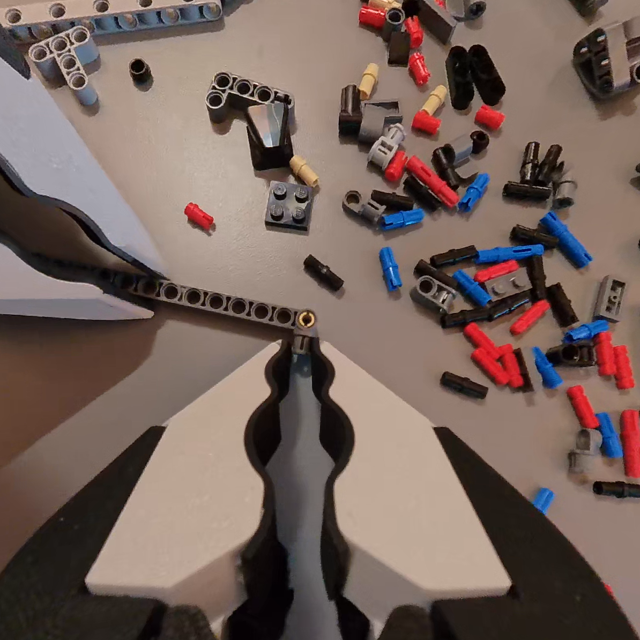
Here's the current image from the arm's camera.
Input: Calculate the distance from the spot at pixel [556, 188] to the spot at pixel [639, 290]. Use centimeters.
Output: 4.9cm
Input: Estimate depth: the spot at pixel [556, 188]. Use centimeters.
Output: 17.7cm
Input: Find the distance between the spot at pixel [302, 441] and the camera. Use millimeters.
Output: 147mm
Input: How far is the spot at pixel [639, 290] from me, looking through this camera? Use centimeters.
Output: 17.1cm
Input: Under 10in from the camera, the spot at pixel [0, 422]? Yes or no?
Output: yes
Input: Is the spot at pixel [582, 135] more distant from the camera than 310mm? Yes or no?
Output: no
